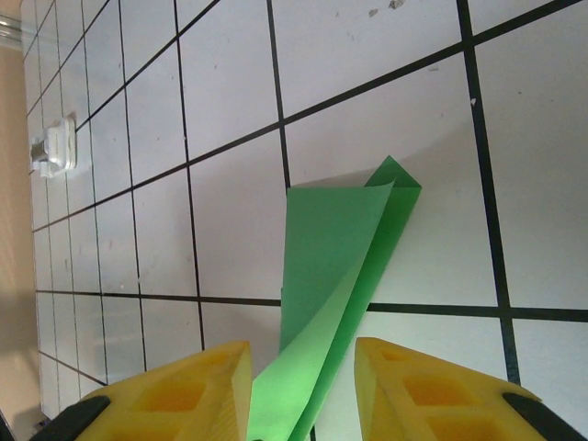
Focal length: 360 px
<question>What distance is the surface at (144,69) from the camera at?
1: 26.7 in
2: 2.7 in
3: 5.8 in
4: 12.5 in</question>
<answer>4: 12.5 in</answer>
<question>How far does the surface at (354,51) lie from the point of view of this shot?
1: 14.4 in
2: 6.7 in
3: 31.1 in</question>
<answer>2: 6.7 in</answer>
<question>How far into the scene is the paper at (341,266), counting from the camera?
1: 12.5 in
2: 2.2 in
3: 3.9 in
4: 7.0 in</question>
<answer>4: 7.0 in</answer>
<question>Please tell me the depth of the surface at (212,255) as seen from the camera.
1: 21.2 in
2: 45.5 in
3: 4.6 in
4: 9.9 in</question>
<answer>4: 9.9 in</answer>
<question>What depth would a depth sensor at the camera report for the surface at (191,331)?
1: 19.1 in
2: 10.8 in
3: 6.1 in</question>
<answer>2: 10.8 in</answer>
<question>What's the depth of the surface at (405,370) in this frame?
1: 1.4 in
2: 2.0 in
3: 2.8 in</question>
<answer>3: 2.8 in</answer>
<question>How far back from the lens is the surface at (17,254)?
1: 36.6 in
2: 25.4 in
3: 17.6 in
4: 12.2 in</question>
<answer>2: 25.4 in</answer>
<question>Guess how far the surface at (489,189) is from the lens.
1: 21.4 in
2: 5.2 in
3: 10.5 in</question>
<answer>2: 5.2 in</answer>
